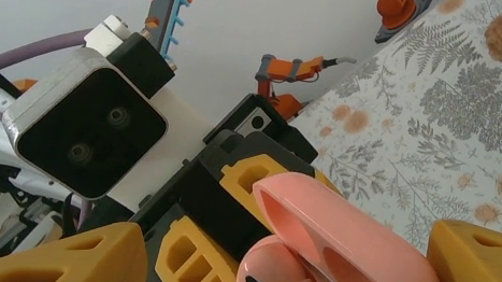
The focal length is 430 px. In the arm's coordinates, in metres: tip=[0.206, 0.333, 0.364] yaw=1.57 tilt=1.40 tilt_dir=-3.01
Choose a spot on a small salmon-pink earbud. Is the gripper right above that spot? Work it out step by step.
Small salmon-pink earbud: at (274, 278)
Where the gripper would land: below the image
Gap right in the image ≈ -0.013 m
Gap up in the image ≈ 0.001 m
Image right, in the arm's axes = (cos(yaw), sin(yaw)) = (cos(1.57), sin(1.57)) = (0.001, 1.000)
Image up, in the arm's axes = (-sin(yaw), cos(yaw)) = (-1.000, 0.001)
Move = gap right × image right + gap up × image up = -0.013 × (0.001, 1.000) + 0.001 × (-1.000, 0.001) = (-0.001, -0.013) m
Goal = tip + move = (0.206, 0.333) + (-0.001, -0.013) = (0.205, 0.320) m
Distance to move = √((-0.001)² + (-0.013)²) = 0.013 m
Lined up (within 0.02 m)? 0.013 < 0.02, so yes
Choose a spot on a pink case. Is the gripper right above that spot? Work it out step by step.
Pink case: at (370, 266)
Where the gripper would land: below the image
Gap right in the image ≈ 0.018 m
Gap up in the image ≈ -0.011 m (measured parallel to the ground, though from here the point appears above the landing spot)
Image right, in the arm's axes = (cos(yaw), sin(yaw)) = (cos(1.57), sin(1.57)) = (0.001, 1.000)
Image up, in the arm's axes = (-sin(yaw), cos(yaw)) = (-1.000, 0.001)
Move = gap right × image right + gap up × image up = 0.018 × (0.001, 1.000) + (-0.011) × (-1.000, 0.001) = (0.011, 0.018) m
Goal = tip + move = (0.206, 0.333) + (0.011, 0.018) = (0.217, 0.351) m
Distance to move = √(0.011² + 0.018²) = 0.021 m
Lined up (within 0.02 m)? 0.021 ≥ 0.02, so no
